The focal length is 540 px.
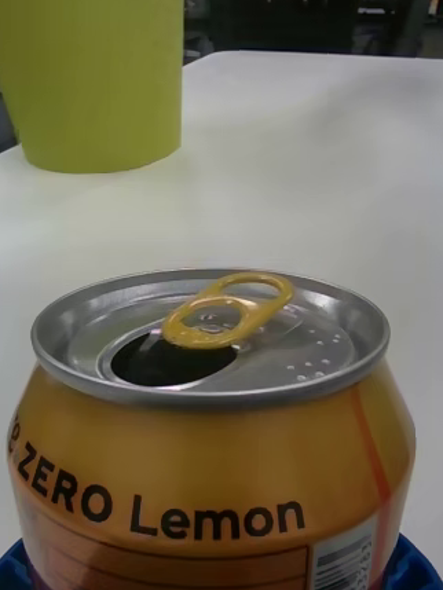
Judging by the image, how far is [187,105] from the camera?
707mm

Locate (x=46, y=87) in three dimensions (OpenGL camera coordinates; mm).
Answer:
(-146, 172, -465)

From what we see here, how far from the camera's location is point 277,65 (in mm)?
889

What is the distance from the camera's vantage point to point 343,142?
0.567 meters

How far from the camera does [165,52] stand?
0.493m

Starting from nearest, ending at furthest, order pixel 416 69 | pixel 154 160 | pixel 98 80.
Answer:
pixel 98 80, pixel 154 160, pixel 416 69

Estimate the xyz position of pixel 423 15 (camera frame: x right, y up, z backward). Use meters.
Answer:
(0.470, 0.647, -1.331)

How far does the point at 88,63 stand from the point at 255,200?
6.85 inches

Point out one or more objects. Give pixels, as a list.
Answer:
- can [211, 515]

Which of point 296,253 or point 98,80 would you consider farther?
point 98,80

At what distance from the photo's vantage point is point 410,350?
0.927ft

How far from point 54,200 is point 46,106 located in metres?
0.083

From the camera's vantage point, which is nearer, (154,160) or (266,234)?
(266,234)

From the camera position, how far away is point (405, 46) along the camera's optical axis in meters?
1.380

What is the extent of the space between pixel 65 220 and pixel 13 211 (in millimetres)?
53

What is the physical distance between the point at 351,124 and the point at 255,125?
0.346 ft

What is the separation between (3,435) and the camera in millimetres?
236

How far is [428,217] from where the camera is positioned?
16.32 inches
